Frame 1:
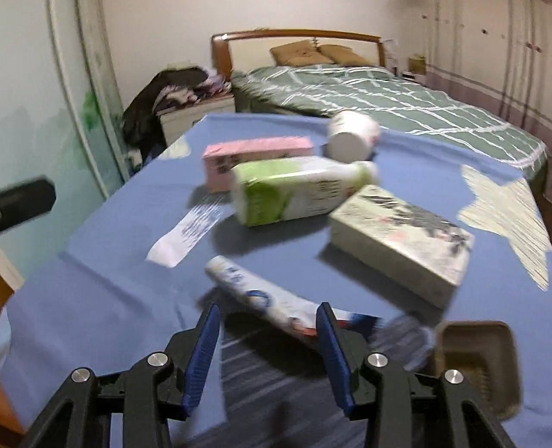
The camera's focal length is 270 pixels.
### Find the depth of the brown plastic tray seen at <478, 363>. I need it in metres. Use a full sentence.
From the viewpoint of this photo, the brown plastic tray seen at <478, 363> is 0.127 m away.

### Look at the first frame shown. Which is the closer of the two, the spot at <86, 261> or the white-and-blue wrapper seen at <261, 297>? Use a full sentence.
Between the spot at <86, 261> and the white-and-blue wrapper seen at <261, 297>, the lens is nearest to the white-and-blue wrapper seen at <261, 297>.

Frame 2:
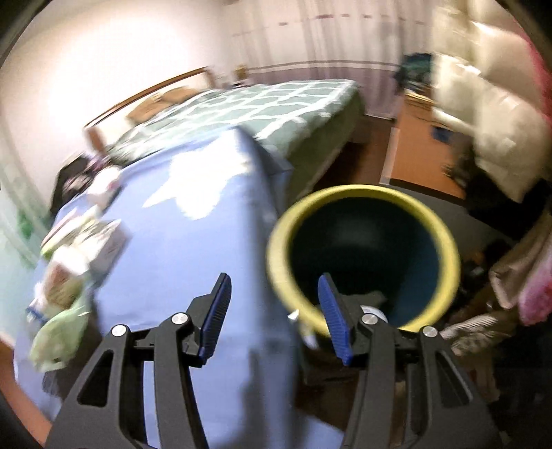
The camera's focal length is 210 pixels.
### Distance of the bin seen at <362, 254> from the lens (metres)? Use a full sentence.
The range from the camera to the bin seen at <362, 254> is 0.355 m.

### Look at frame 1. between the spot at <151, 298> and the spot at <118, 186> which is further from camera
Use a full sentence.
As for the spot at <151, 298> and the spot at <118, 186>, the farther away is the spot at <118, 186>.

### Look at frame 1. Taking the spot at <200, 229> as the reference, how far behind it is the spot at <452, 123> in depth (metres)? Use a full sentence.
The additional distance from the camera to the spot at <452, 123>, beyond the spot at <200, 229>, is 0.864 m.

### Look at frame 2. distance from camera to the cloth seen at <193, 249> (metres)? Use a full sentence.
The distance between the lens and the cloth seen at <193, 249> is 0.220 m.

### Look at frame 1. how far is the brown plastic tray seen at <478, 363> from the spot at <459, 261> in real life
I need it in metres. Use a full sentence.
The distance separating the spot at <459, 261> and the brown plastic tray seen at <478, 363> is roughly 0.081 m.

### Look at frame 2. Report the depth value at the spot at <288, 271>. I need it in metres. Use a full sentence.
In camera coordinates, the spot at <288, 271> has a depth of 0.232 m.

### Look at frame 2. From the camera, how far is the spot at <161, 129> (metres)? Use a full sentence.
The camera is separated from the spot at <161, 129> by 1.591 m.

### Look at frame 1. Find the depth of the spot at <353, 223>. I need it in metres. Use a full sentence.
The camera is separated from the spot at <353, 223> by 0.209 m.

